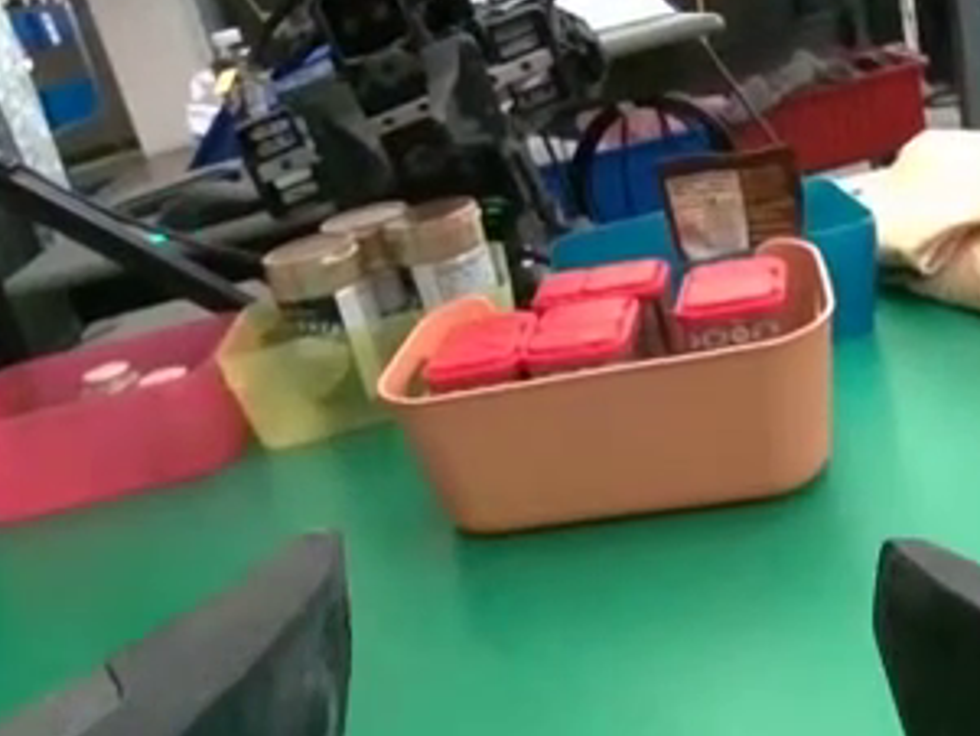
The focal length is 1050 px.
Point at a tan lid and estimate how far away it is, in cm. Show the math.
Position in the image: (307, 265)
Edges: (267, 279), (355, 257)
Apparent size = √((355 − 267)² + (279 − 257)²) = 91 px
Physical size ≈ 5.5 cm
Depth = focal length × physical size / apparent size = 1050 × 5.5 / 91 = 63.5 cm
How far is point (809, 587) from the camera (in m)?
0.401
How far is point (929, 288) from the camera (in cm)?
61.7
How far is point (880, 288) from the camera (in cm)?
66.7
